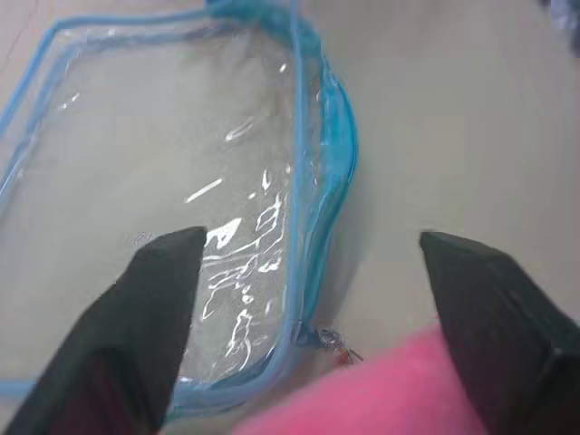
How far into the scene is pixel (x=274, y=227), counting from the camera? 16.7 cm
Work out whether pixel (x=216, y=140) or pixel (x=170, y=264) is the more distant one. Pixel (x=216, y=140)
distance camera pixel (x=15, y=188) 23.7 cm
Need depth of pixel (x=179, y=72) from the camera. 26.9 cm
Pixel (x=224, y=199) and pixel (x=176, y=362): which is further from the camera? Pixel (x=224, y=199)
